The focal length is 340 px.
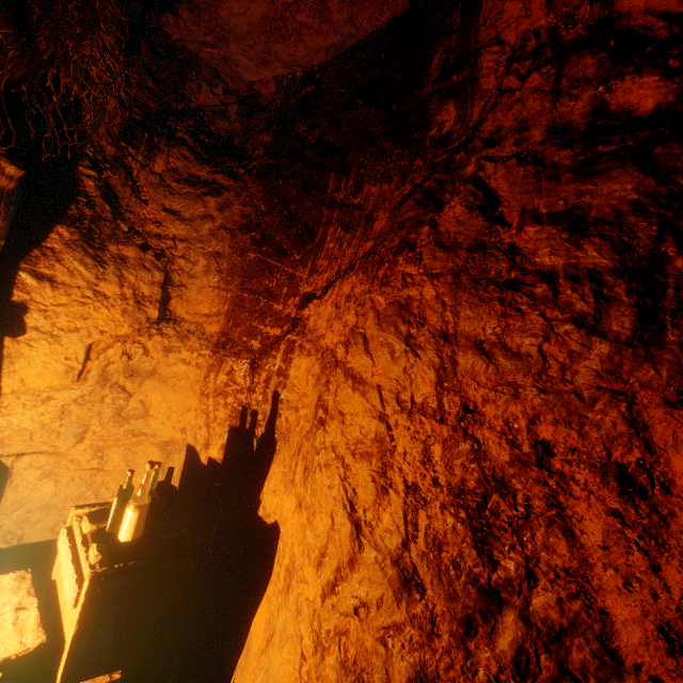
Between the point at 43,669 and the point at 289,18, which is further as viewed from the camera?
the point at 289,18

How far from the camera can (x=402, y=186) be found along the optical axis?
1.96 meters

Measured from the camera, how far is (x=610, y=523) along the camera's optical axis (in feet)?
3.49

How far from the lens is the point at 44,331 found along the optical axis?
7.97 feet

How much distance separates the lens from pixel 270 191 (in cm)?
290

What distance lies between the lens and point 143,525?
196 centimetres

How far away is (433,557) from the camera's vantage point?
131 cm

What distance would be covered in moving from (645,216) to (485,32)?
108 centimetres

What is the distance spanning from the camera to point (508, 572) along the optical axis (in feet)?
3.92

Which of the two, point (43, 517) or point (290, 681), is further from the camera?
point (43, 517)

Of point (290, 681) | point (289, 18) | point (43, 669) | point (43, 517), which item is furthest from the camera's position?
point (43, 517)

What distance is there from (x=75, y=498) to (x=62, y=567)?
137 centimetres

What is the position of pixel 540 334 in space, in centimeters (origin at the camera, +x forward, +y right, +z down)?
(119, 70, -2)

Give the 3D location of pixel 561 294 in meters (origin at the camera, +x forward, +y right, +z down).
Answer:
(1.14, 0.74, -0.16)

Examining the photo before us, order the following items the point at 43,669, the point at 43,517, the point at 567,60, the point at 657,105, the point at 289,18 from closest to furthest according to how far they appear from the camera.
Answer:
the point at 657,105 < the point at 567,60 < the point at 43,669 < the point at 289,18 < the point at 43,517

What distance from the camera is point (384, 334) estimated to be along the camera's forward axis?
1.59m

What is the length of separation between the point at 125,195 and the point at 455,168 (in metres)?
2.55

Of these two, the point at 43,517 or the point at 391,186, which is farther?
the point at 43,517

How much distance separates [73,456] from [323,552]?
2710mm

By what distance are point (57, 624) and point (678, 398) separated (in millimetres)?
3100

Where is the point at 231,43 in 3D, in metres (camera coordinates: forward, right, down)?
(2.70, -0.87, -2.36)

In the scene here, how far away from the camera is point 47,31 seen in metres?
1.64

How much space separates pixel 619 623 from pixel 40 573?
156 inches
